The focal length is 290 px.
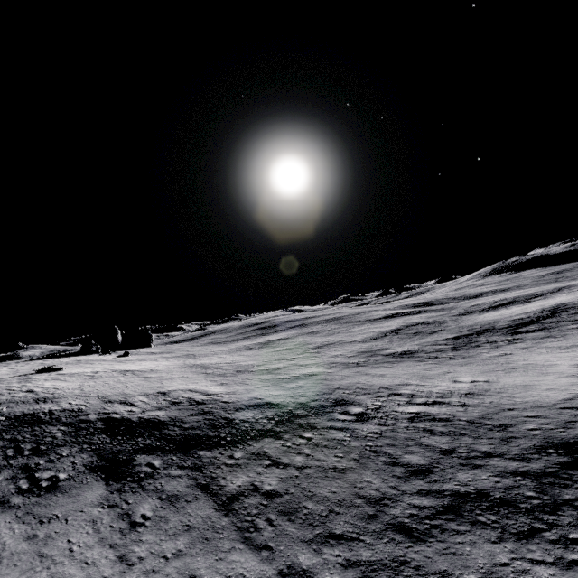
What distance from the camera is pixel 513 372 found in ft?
70.2

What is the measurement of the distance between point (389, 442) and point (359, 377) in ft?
37.1

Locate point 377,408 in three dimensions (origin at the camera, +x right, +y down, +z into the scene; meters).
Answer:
(5.91, 7.94, 19.19)

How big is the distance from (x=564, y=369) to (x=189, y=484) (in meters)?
25.0

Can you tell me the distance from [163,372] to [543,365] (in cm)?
3865

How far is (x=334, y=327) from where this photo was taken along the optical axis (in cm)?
7062

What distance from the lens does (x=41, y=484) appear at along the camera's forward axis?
1430cm

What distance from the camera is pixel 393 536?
9570 mm

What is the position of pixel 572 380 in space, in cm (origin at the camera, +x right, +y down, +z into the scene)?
(1768, 572, 1805)

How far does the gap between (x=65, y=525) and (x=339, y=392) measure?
17.6 meters

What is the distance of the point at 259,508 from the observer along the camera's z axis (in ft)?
38.7

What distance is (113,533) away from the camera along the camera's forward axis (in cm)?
1137

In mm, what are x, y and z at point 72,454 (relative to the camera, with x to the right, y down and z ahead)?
(-12618, 9668, 16859)

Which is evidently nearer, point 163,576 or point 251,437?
point 163,576

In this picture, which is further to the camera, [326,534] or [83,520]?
[83,520]

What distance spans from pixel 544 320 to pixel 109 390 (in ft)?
158

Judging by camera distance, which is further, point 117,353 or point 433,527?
point 117,353

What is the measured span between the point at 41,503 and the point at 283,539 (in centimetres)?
1142

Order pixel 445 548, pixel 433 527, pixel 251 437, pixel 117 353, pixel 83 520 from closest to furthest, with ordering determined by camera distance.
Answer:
pixel 445 548 → pixel 433 527 → pixel 83 520 → pixel 251 437 → pixel 117 353

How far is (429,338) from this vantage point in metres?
39.2

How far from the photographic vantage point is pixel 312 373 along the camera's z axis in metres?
30.1

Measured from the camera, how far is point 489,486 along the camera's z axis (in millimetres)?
10875

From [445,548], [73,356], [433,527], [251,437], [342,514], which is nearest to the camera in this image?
[445,548]
